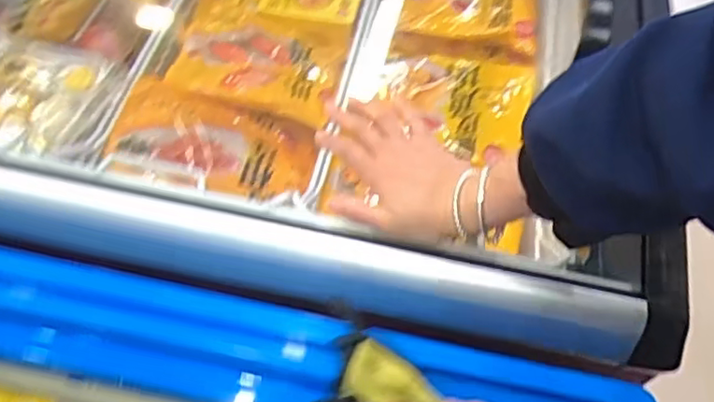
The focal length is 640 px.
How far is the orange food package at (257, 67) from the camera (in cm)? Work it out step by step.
Opposite edges: (184, 43), (335, 88)
Actual size ~ 21.5 cm
Size in the image = sqrt((335 - 184)**2 + (88 - 43)**2) = 158 px
Depth = focal length * actual size / size in the image = 640 * 21.5 / 158 = 87.1 cm
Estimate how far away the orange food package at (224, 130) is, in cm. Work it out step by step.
Opposite edges: (120, 113), (309, 178)
Actual size ~ 25.1 cm
Size in the image = sqrt((309 - 120)**2 + (178 - 113)**2) = 200 px
Depth = focal length * actual size / size in the image = 640 * 25.1 / 200 = 80.3 cm
